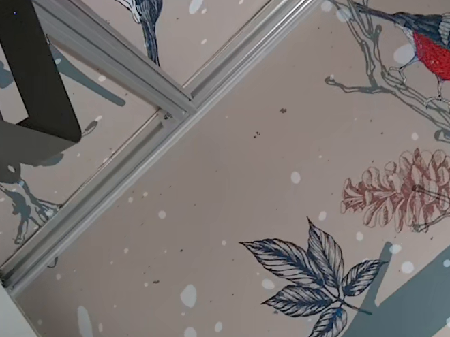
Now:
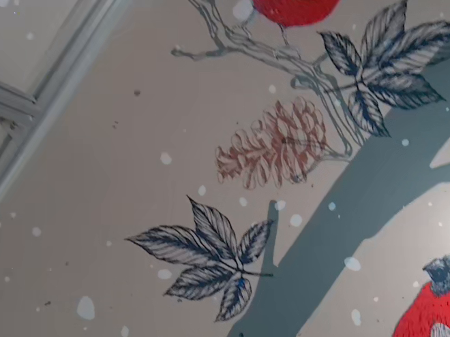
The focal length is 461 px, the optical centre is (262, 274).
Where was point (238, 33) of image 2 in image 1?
[394, 76]
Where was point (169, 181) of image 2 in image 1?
[292, 199]
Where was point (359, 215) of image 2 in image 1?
out of view
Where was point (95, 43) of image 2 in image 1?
[256, 57]
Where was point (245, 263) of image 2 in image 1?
[347, 295]
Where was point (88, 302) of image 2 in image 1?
[192, 291]
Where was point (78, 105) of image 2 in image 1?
[227, 110]
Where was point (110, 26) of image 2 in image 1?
[273, 44]
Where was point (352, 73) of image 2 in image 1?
out of view
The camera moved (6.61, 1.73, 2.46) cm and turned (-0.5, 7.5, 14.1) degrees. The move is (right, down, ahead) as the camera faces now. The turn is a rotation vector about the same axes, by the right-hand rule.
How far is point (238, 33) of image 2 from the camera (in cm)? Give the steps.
Same point in image 1: (394, 76)
Lens distortion: small, but non-square pixels can throw off triangulation
Estimated depth ≈ 66.1 cm
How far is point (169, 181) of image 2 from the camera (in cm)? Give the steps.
Same point in image 1: (292, 199)
Lens distortion: small, but non-square pixels can throw off triangulation
Estimated depth ≈ 68.9 cm
